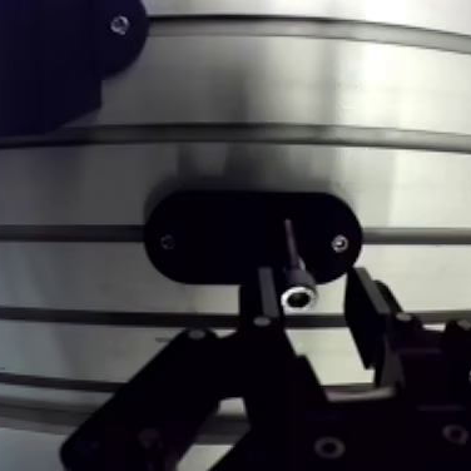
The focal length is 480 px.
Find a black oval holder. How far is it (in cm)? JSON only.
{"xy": [206, 238], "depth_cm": 22.4}
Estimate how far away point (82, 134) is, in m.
0.220
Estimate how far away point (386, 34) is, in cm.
20.2
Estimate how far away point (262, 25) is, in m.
0.201
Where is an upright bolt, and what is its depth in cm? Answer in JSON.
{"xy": [297, 297], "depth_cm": 19.0}
